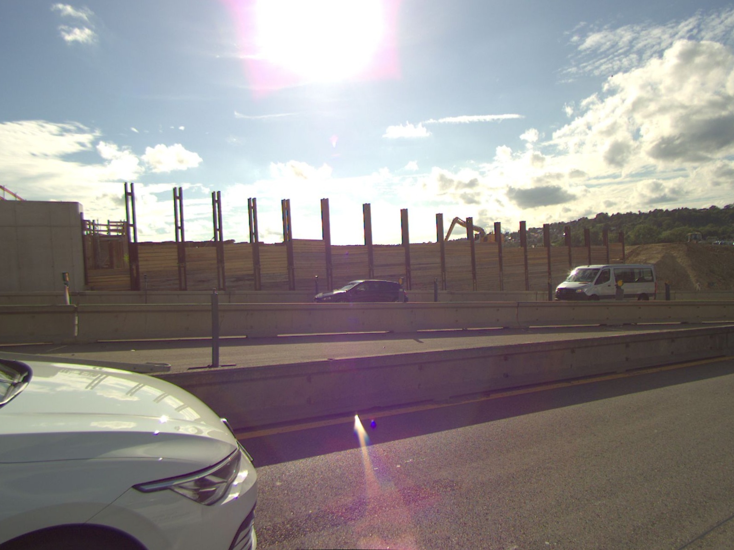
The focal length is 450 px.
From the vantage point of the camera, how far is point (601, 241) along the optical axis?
4488cm

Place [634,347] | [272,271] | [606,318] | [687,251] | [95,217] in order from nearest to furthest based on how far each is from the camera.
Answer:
[634,347] → [606,318] → [272,271] → [95,217] → [687,251]

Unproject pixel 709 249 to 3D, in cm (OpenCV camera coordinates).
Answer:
(3708, -265, 5052)

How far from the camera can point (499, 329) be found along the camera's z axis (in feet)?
42.4

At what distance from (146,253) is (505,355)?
19.7 metres

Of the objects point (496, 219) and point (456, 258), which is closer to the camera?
point (456, 258)

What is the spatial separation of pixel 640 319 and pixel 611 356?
1037 cm

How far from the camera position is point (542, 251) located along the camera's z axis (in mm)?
39029

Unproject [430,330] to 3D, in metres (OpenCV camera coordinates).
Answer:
(1.74, 1.47, 12.44)

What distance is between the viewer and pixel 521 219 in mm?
37560

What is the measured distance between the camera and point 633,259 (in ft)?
152

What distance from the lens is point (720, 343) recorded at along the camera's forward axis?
32.7ft

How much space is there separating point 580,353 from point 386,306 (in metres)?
5.97

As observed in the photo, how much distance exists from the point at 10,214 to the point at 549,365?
2209cm

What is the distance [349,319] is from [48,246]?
1598 centimetres

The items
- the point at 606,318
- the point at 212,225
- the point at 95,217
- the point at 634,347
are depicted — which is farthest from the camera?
the point at 95,217

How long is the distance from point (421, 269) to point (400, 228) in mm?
3094

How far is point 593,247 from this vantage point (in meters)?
43.6

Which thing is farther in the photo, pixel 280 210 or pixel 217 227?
pixel 280 210

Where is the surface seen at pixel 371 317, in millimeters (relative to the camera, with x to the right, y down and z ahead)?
(120, 1131, 12375)

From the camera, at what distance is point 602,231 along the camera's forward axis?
147 ft

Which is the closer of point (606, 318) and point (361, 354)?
point (361, 354)

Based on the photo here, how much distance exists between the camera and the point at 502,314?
1423cm
